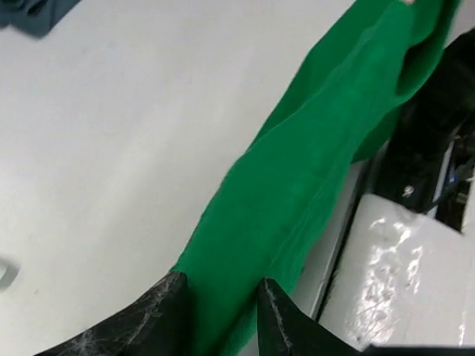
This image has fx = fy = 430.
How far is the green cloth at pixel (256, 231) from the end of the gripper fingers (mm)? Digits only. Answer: 23
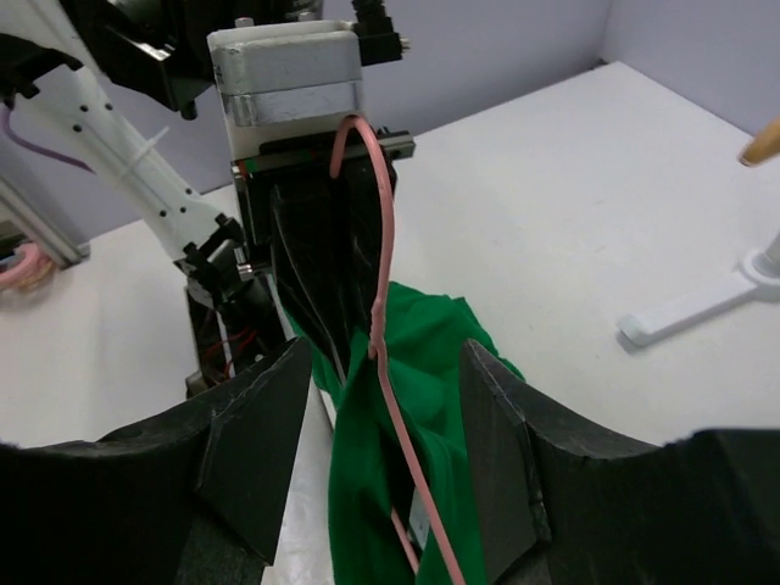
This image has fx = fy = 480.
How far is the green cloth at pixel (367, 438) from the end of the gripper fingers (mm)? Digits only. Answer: 90
